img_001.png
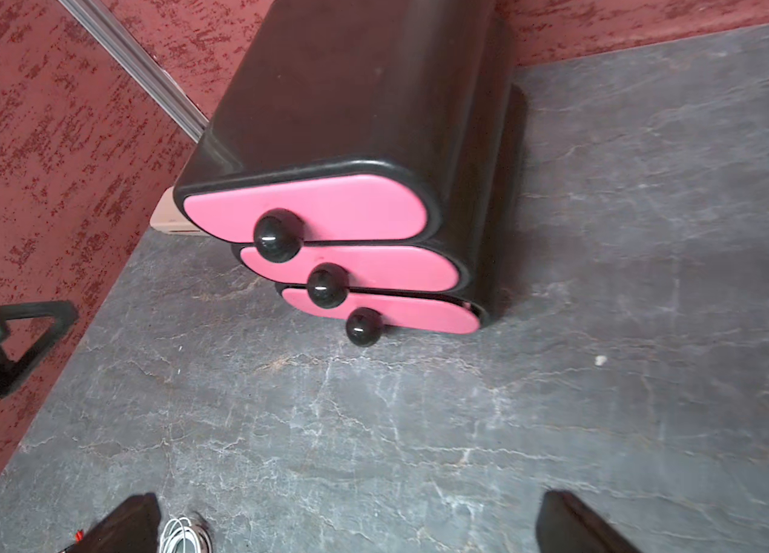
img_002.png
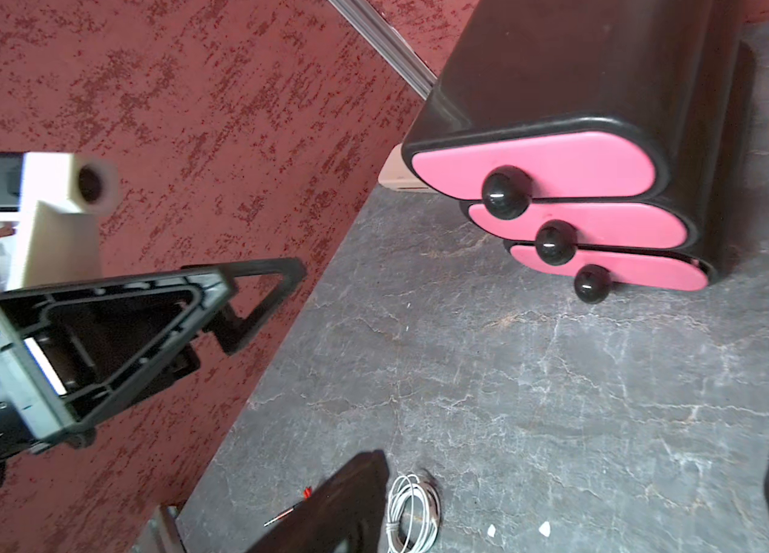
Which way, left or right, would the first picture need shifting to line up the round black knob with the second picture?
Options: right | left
right
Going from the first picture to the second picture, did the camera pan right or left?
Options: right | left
left
